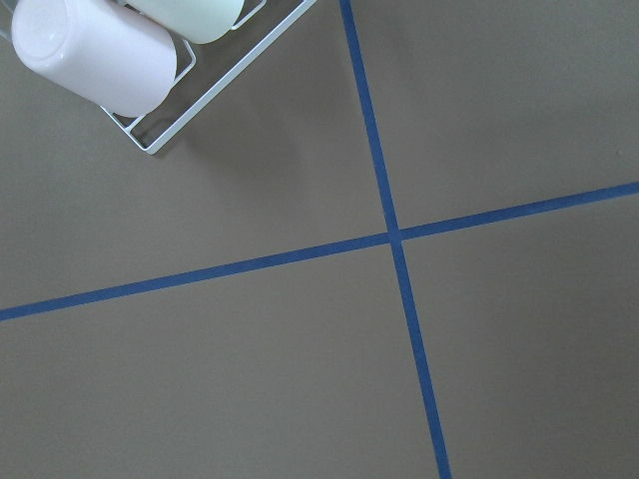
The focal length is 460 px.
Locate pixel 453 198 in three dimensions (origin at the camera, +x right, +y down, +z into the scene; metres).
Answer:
(0.117, -0.039, 0.405)

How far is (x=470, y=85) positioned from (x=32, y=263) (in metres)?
0.429

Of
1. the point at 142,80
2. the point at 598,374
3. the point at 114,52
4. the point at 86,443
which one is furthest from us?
the point at 86,443

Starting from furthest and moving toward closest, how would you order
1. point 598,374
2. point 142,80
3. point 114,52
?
point 598,374 → point 142,80 → point 114,52

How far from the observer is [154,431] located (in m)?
0.407

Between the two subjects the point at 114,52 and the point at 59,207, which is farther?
the point at 59,207

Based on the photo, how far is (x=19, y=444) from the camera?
41.5cm

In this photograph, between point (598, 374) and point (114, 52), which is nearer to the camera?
point (114, 52)

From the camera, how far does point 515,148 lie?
404 mm

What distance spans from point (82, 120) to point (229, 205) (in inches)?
6.42

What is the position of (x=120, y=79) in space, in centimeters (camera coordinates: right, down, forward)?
(-13.3, -10.8, 30.9)

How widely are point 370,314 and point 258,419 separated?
133 mm

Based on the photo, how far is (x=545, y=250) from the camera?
396 millimetres

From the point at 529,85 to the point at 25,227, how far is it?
0.475 metres

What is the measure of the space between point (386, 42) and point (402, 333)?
26.0 centimetres

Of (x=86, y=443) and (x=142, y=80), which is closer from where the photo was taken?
(x=142, y=80)

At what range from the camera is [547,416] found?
0.386 meters

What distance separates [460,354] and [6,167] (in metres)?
0.449

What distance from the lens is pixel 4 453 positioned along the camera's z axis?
16.34 inches

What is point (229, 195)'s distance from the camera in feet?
1.375

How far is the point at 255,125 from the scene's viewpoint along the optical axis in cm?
42.2

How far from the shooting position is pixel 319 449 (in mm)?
397

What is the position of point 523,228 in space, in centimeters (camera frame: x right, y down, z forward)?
(17.5, -1.2, 39.9)
